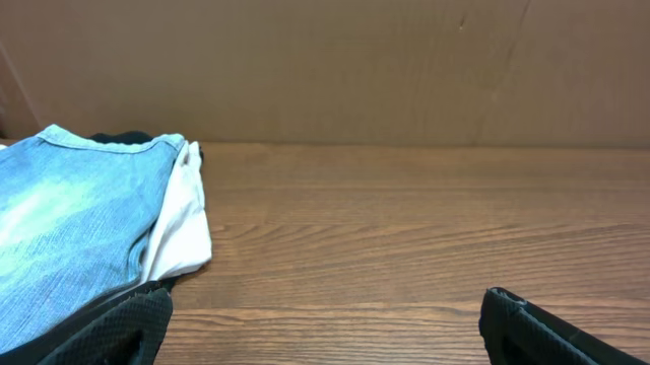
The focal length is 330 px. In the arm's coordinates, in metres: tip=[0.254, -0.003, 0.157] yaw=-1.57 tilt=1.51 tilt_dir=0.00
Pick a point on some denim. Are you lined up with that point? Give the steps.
Denim: at (82, 186)
Spot straight below the gripper: below the picture
Gap right in the picture ~ -0.286 m
Gap up in the picture ~ 0.271 m
Picture right, in the arm's axes = (cos(yaw), sin(yaw)) = (cos(-1.57), sin(-1.57)) = (0.001, -1.000)
Picture up, in the arm's axes = (-sin(yaw), cos(yaw)) = (1.000, 0.001)
Move = gap right * picture right + gap up * picture up = -0.286 * (0.001, -1.000) + 0.271 * (1.000, 0.001) = (0.271, 0.286) m
New position = tip + move = (0.254, -0.003) + (0.271, 0.286) = (0.525, 0.283) m
Length of the move = sqrt(0.271**2 + 0.286**2) = 0.394 m
Lined up (within 0.02 m)? 0.394 >= 0.02, so no
